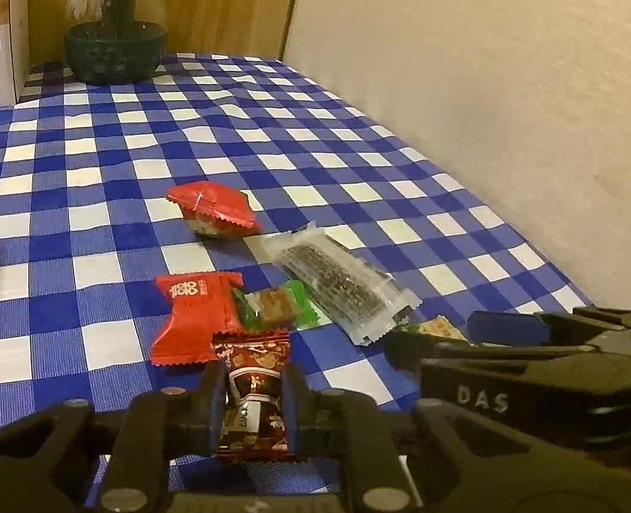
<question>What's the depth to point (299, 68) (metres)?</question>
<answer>0.654 m.</answer>
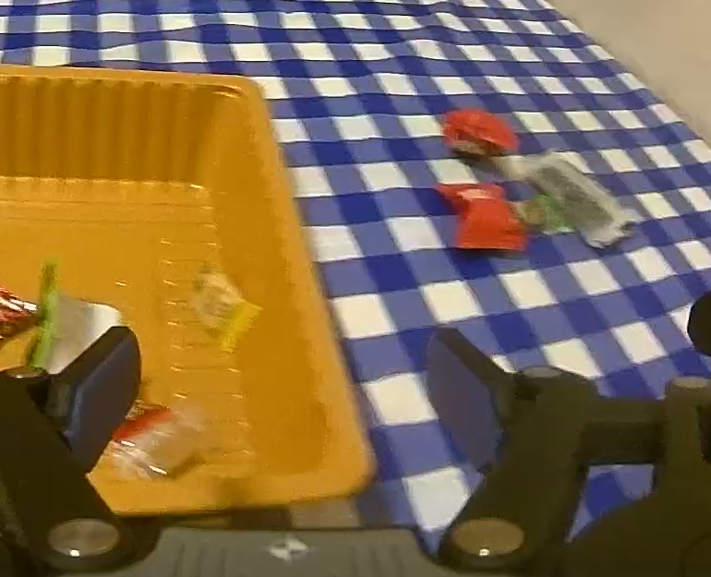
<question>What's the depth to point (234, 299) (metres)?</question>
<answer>0.331 m.</answer>
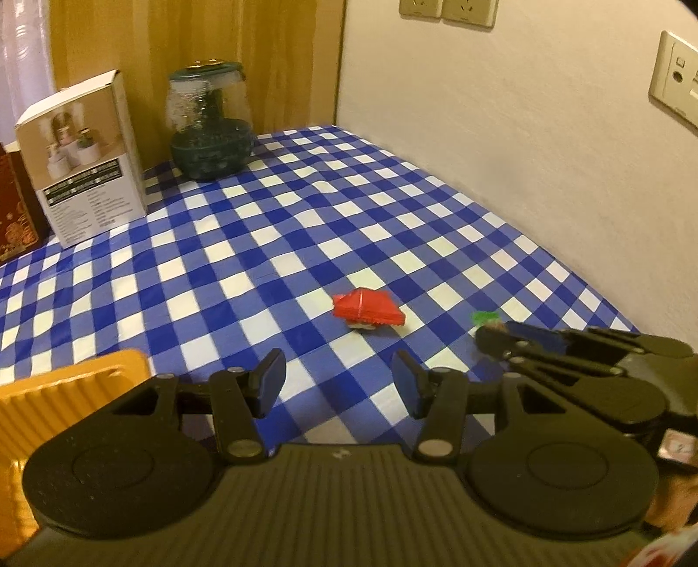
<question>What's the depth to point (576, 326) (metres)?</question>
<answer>0.277 m.</answer>
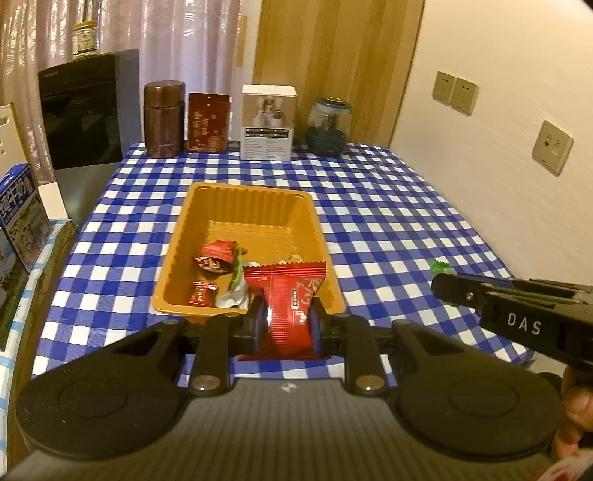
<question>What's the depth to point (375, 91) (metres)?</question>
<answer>0.791 m.</answer>
